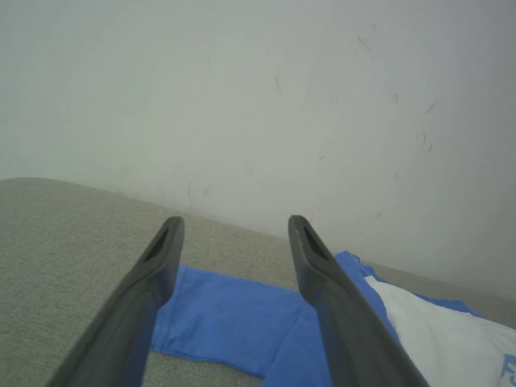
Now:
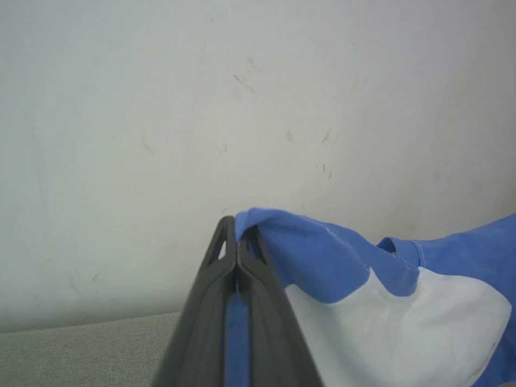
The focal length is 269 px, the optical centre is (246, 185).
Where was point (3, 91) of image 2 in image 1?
[201, 26]
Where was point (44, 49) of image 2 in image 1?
[234, 1]
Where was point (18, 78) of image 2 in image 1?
[212, 19]
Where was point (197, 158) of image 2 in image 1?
[312, 102]
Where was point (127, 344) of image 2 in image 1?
[225, 222]
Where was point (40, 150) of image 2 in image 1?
[208, 72]
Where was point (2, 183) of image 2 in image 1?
[176, 92]
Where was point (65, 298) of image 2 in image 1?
[179, 201]
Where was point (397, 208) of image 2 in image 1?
[497, 209]
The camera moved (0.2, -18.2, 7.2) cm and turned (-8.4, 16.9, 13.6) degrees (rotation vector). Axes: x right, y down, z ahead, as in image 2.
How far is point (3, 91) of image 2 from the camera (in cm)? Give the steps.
In image 1: (201, 26)
Lens distortion: too large to triangulate
Depth by eye ≈ 27.9 cm
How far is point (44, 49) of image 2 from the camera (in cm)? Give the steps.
In image 1: (234, 1)
Lens distortion: too large to triangulate
Depth by eye ≈ 27.1 cm
